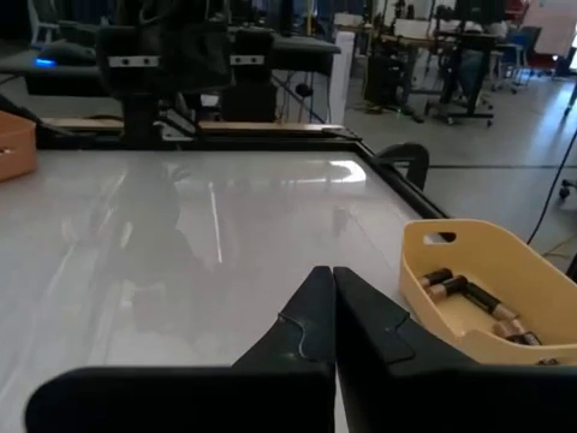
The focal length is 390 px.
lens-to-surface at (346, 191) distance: 0.550 m
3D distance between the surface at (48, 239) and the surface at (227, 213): 0.187 m
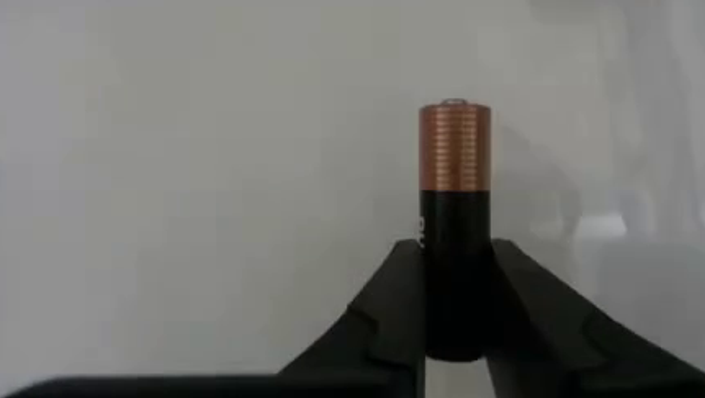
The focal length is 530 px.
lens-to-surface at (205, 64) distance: 0.146 m
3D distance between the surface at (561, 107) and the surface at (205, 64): 0.095 m
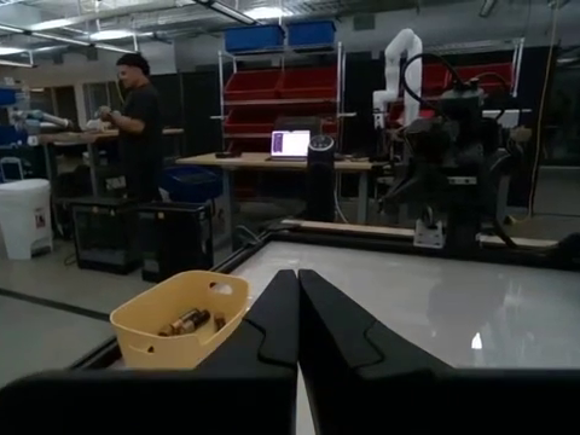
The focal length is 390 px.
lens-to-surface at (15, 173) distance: 3.466 m
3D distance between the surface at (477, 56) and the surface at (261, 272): 4.455 m
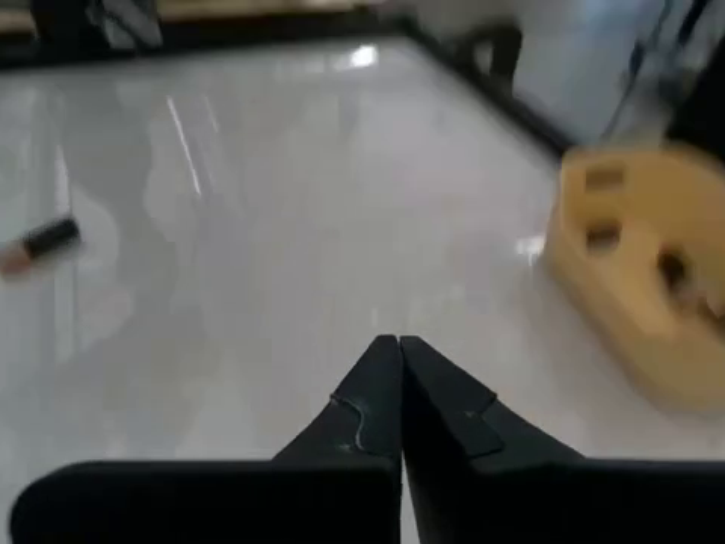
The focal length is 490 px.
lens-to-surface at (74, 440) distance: 0.216 m
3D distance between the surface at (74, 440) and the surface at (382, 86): 0.406 m
